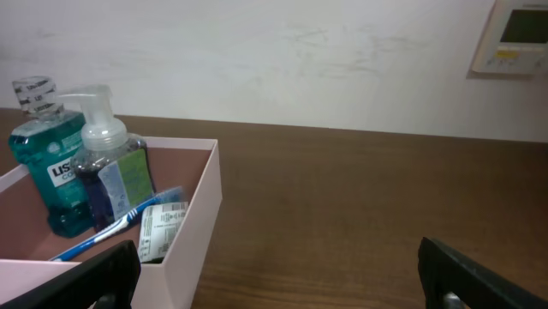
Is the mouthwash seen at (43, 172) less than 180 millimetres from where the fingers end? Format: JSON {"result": false}
